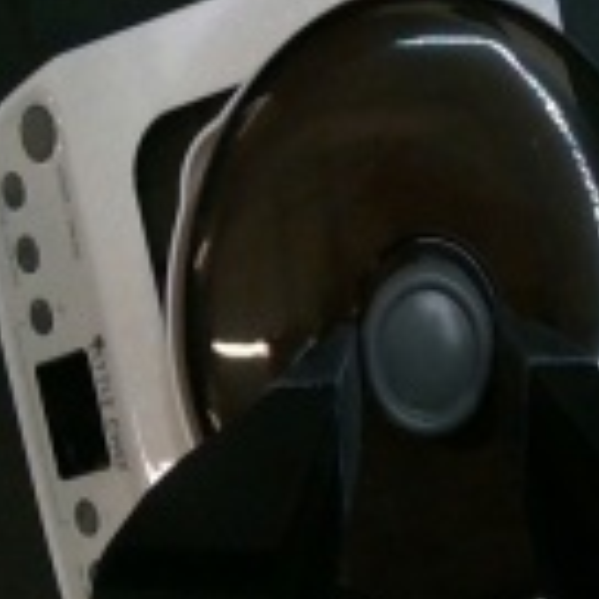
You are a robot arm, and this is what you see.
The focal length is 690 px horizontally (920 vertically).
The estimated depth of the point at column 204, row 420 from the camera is 154 millimetres.
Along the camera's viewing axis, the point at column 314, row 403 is 109 millimetres out.
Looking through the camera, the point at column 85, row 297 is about 211 millimetres away.
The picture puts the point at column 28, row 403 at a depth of 222 millimetres.
